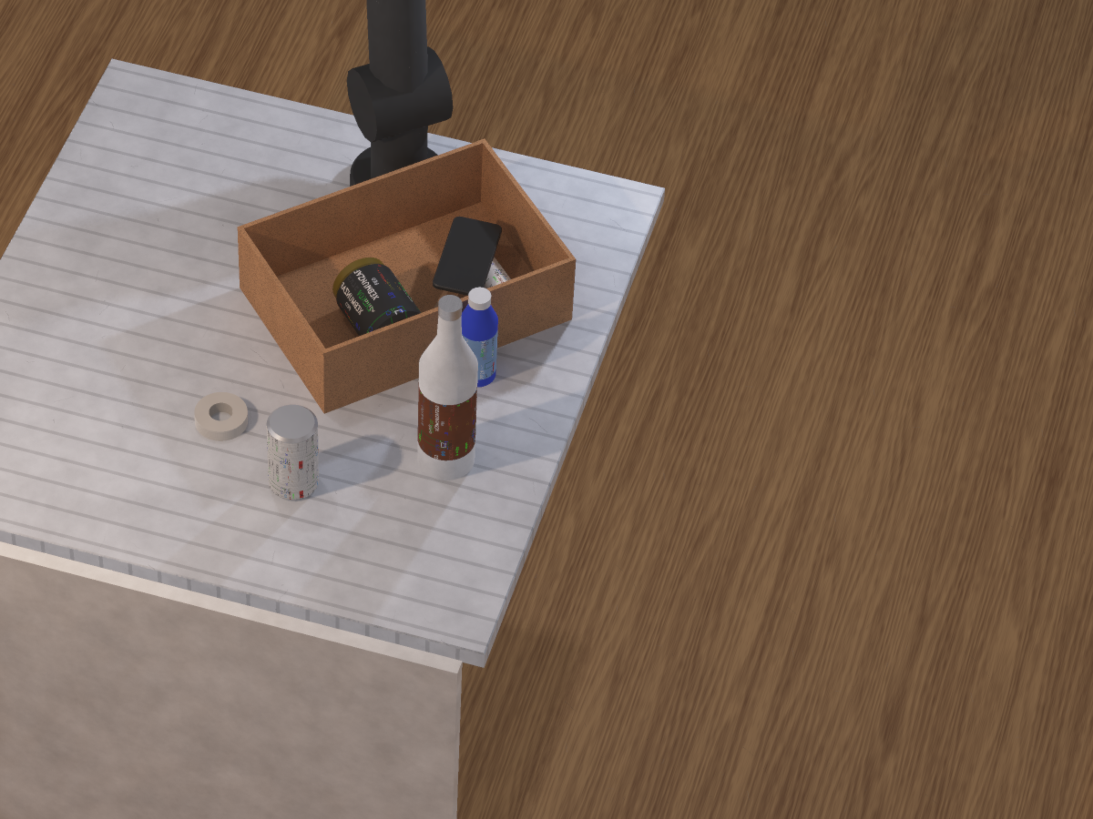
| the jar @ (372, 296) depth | 4.8 m |
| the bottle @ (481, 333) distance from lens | 4.7 m |
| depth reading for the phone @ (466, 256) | 4.9 m |
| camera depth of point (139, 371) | 4.8 m |
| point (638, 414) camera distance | 5.8 m |
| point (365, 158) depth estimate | 5.0 m |
